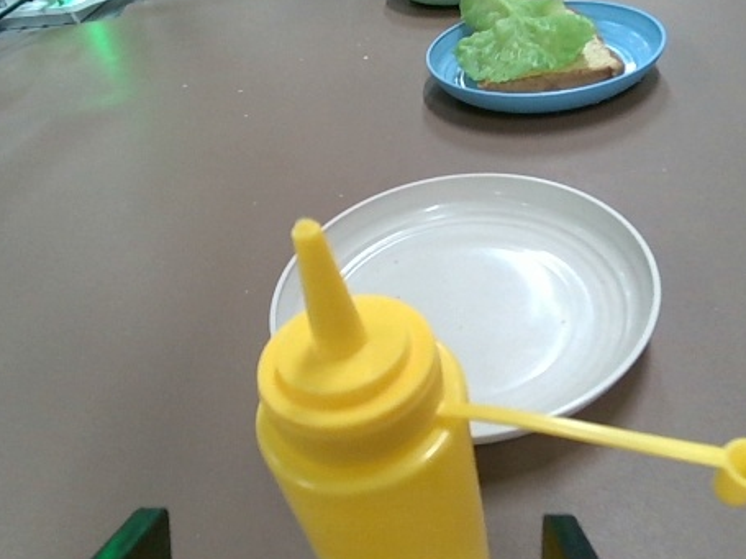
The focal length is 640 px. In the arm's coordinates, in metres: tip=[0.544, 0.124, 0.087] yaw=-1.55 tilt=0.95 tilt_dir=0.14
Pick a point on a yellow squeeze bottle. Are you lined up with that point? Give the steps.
Yellow squeeze bottle: pixel (373, 469)
Going straight down, the gripper lands at: (362, 527)
Gap right in the picture ~ 0.012 m
Gap up in the picture ~ -0.012 m (as if seen from straight overhead; perspective puts the point's pixel above the landing spot)
Picture right, in the arm's axes = (cos(yaw), sin(yaw)) = (cos(-1.55), sin(-1.55)) = (0.021, -1.000)
Picture up, in the arm's axes = (-sin(yaw), cos(yaw)) = (1.000, 0.021)
Move = gap right * picture right + gap up * picture up = 0.012 * (0.021, -1.000) + (-0.012) * (1.000, 0.021) = (-0.012, -0.012) m
New position = tip + move = (0.544, 0.124) + (-0.012, -0.012) = (0.532, 0.112) m
Length of the move = sqrt((-0.012)**2 + (-0.012)**2) = 0.017 m
Lined up (within 0.02 m)? 0.017 < 0.02, so yes
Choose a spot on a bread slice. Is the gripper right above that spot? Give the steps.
Bread slice: pixel (599, 64)
Going straight down, the gripper lands at: (362, 527)
Gap right in the picture ~ 0.160 m
Gap up in the picture ~ 0.408 m
Picture right, in the arm's axes = (cos(yaw), sin(yaw)) = (cos(-1.55), sin(-1.55)) = (0.021, -1.000)
Picture up, in the arm's axes = (-sin(yaw), cos(yaw)) = (1.000, 0.021)
Move = gap right * picture right + gap up * picture up = 0.160 * (0.021, -1.000) + 0.408 * (1.000, 0.021) = (0.411, -0.151) m
New position = tip + move = (0.544, 0.124) + (0.411, -0.151) = (0.955, -0.027) m
Length of the move = sqrt(0.411**2 + (-0.151)**2) = 0.438 m
Lined up (within 0.02 m)? 0.438 >= 0.02, so no
